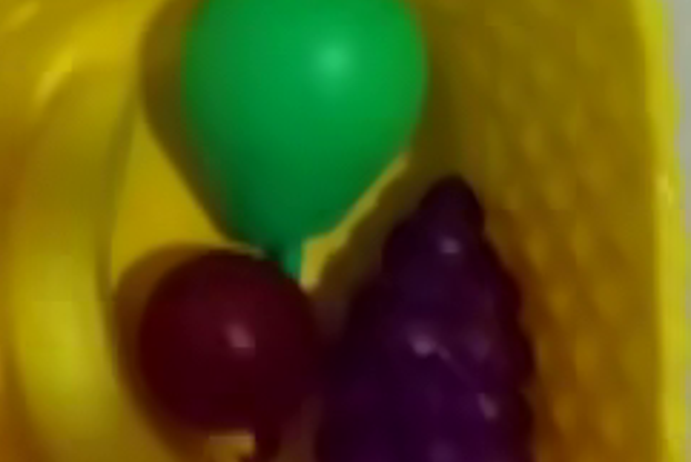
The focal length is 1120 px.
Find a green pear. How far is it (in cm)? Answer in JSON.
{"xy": [302, 84], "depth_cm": 27.3}
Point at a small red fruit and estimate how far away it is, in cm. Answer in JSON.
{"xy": [225, 340], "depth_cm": 28.4}
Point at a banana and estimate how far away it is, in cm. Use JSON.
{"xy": [75, 423], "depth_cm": 30.0}
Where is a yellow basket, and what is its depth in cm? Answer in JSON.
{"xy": [617, 233], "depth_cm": 24.4}
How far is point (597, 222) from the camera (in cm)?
25.0
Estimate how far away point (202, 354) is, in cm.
28.4
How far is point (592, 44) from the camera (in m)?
0.243
